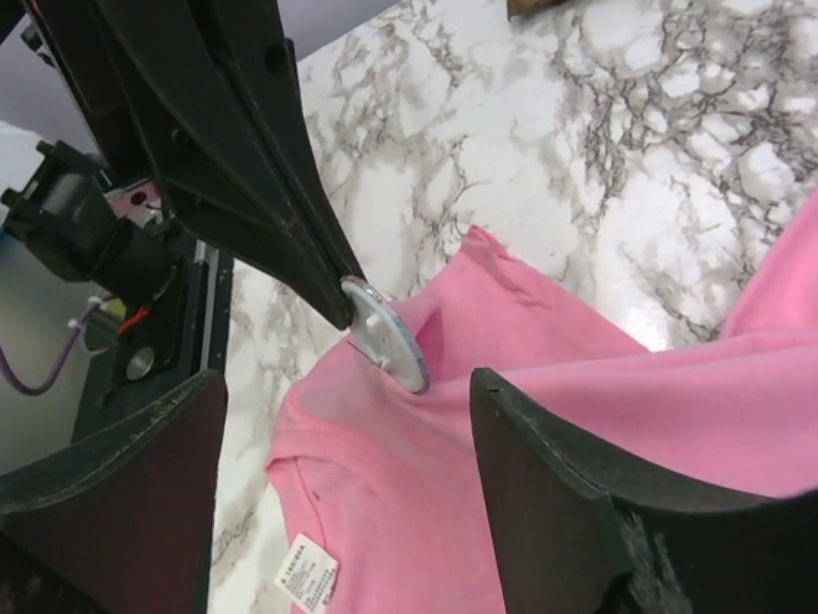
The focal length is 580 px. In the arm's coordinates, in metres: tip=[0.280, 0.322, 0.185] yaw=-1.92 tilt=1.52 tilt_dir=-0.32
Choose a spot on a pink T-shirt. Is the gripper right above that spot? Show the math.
Pink T-shirt: at (373, 472)
Going straight down, the gripper lands at: (519, 536)
Offset right in the picture ~ -0.076 m
Offset up in the picture ~ 0.044 m
Picture right, in the arm's axes = (cos(yaw), sin(yaw)) = (cos(-1.92), sin(-1.92)) = (-0.342, -0.940)
Picture up, in the arm's axes = (-sin(yaw), cos(yaw)) = (0.940, -0.342)
Move = offset right * picture right + offset up * picture up = -0.076 * (-0.342, -0.940) + 0.044 * (0.940, -0.342) = (0.067, 0.056) m
New position = tip + move = (0.280, 0.322) + (0.067, 0.056) = (0.347, 0.378) m
Length of the move = sqrt(0.067**2 + 0.056**2) = 0.087 m
Lined up (within 0.02 m)? 0.087 >= 0.02, so no
